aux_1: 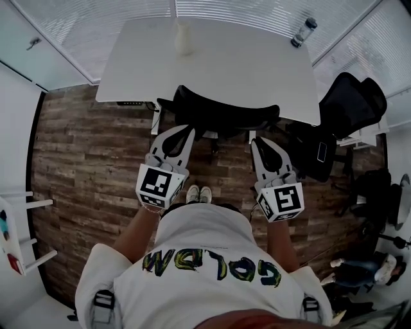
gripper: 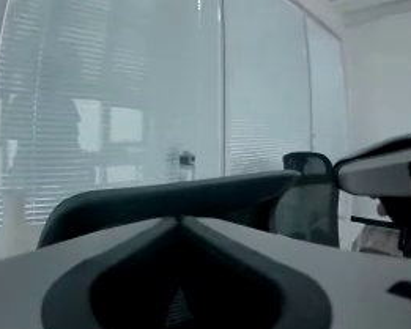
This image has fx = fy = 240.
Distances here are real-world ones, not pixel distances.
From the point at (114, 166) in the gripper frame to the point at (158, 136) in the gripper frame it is 0.24 metres.
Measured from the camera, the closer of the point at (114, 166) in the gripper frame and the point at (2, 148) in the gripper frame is the point at (2, 148) in the gripper frame.
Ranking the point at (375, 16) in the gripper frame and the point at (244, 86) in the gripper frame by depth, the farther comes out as the point at (375, 16) in the gripper frame.
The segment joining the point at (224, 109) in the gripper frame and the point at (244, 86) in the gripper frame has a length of 0.24 metres.
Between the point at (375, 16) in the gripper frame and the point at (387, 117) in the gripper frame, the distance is 1.35 metres.
